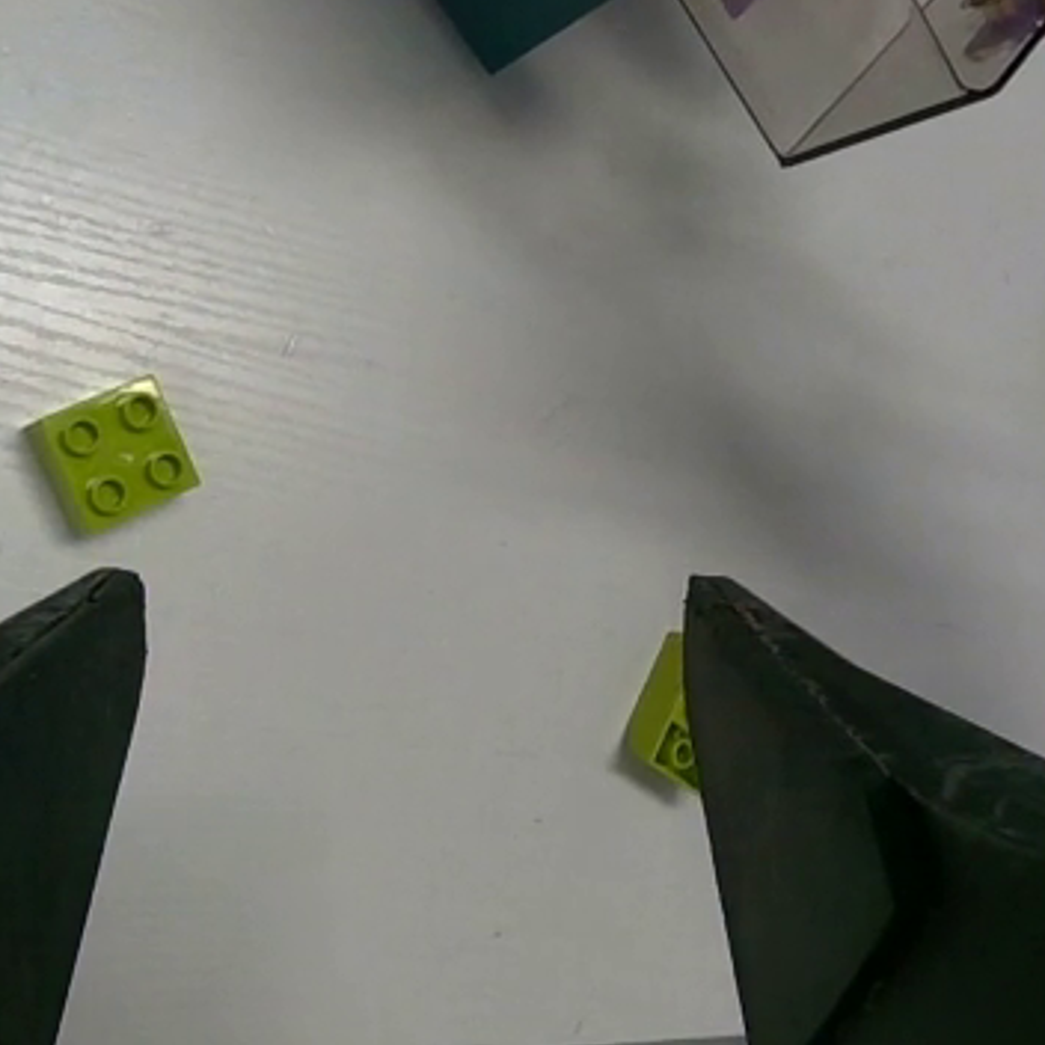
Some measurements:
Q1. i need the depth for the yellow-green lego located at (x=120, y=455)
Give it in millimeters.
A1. Approx. 294 mm

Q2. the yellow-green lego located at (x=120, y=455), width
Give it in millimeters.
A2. Approx. 35 mm

